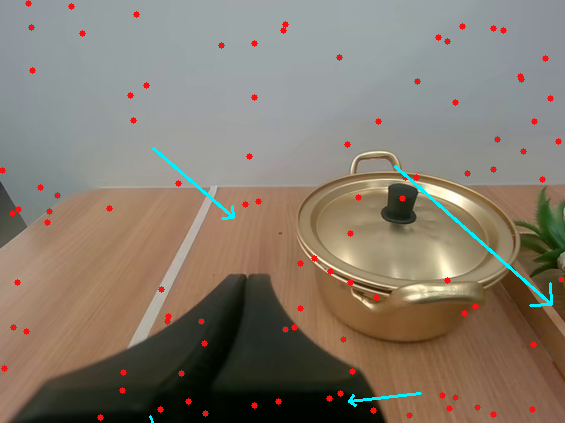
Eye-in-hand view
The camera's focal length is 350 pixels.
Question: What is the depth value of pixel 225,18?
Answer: 38.6 cm

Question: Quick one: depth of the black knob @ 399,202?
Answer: 26.2 cm

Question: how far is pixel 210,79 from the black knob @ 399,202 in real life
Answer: 28.7 cm

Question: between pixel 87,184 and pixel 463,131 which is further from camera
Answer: pixel 87,184

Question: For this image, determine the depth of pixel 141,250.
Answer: 37.4 cm

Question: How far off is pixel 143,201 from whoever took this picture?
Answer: 47.1 cm

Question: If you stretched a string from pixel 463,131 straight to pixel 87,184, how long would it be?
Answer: 53.5 cm

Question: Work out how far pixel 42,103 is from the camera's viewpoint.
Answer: 44.8 cm

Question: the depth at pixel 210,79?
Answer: 42.2 cm

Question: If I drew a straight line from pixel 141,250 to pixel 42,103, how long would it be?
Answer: 25.8 cm

